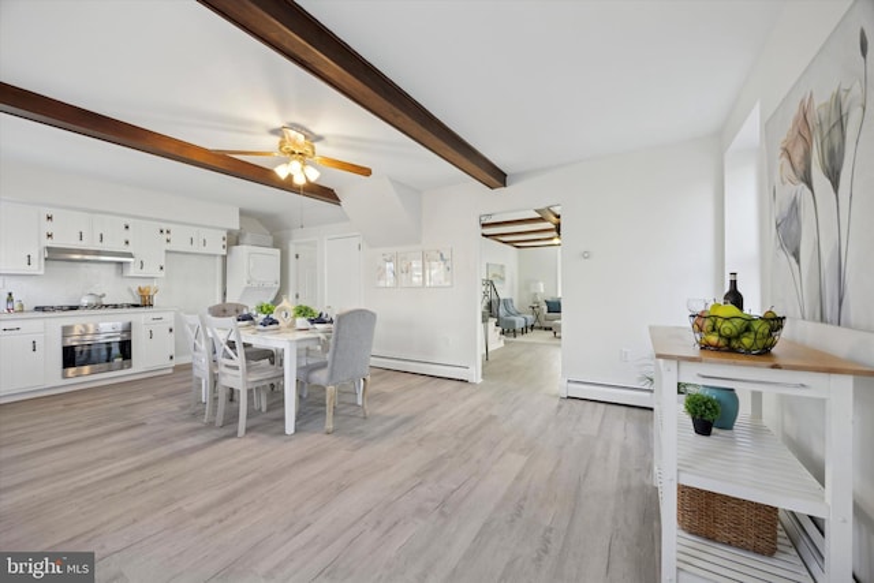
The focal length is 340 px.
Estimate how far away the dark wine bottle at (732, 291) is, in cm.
168.2
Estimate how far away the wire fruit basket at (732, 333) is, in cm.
119.4
